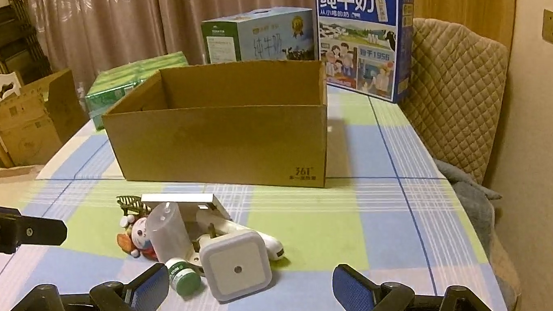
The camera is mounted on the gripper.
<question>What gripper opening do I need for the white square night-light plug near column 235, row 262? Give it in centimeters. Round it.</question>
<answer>Roughly 6 cm.</answer>
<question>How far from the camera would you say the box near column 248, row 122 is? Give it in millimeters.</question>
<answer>Looks like 381 mm.</answer>
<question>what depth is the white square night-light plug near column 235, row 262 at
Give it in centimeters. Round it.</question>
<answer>About 29 cm.</answer>
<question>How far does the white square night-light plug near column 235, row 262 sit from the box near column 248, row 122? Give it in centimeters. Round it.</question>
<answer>roughly 18 cm</answer>
